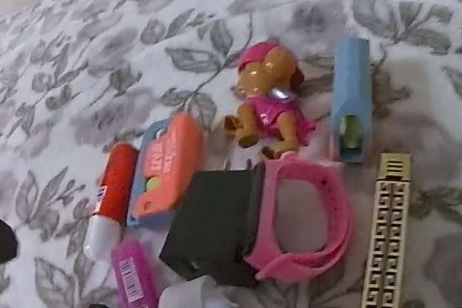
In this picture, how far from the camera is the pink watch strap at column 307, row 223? Approx. 19.5 cm.
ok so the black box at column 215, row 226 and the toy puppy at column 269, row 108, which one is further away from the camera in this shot The toy puppy.
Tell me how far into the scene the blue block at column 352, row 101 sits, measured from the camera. Approx. 17.6 cm.
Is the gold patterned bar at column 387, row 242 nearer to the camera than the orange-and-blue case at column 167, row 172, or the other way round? The gold patterned bar.
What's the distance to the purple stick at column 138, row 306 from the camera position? Approx. 18.2 cm.
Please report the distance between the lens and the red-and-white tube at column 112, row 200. Approx. 21.5 cm.
